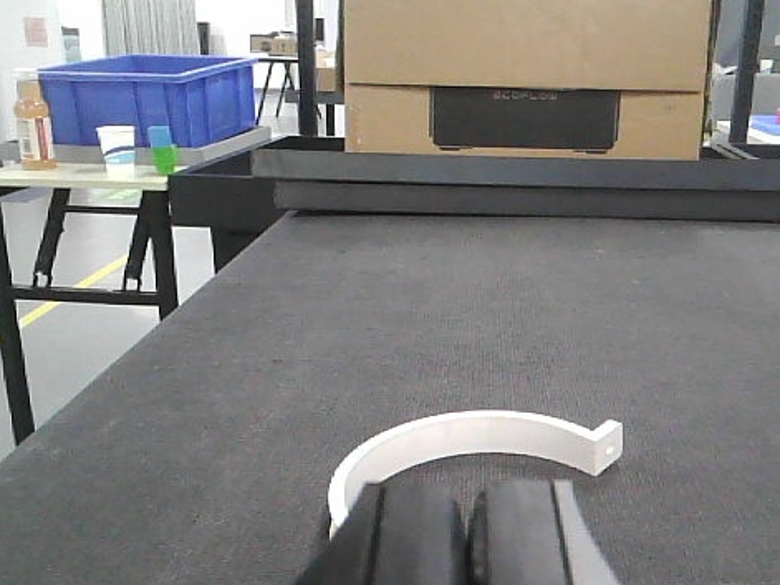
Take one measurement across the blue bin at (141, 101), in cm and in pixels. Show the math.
Real size ≈ 42.5 cm
Edge pixels: (48, 101), (252, 101)
Size in the image = 252 − 48 = 204 px
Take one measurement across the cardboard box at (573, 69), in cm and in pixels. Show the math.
Real size ≈ 46.7 cm
Edge pixels: (340, 67), (706, 71)
Size in the image = √((706 − 340)² + (71 − 67)²) = 366 px
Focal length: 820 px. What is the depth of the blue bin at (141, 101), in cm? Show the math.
Depth = focal length × real size ÷ size in the image = 820 × 42.5 ÷ 204 = 170.8 cm
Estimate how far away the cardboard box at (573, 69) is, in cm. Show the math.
Depth = focal length × real size ÷ size in the image = 820 × 46.7 ÷ 366 = 104.6 cm
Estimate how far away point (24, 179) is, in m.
1.504
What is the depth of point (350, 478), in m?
0.409
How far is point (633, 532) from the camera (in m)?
0.409
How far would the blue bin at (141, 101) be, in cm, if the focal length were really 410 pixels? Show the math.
Depth = focal length × real size ÷ size in the image = 410 × 42.5 ÷ 204 = 85.4 cm
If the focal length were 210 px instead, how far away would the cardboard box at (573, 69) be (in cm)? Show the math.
Depth = focal length × real size ÷ size in the image = 210 × 46.7 ÷ 366 = 26.8 cm
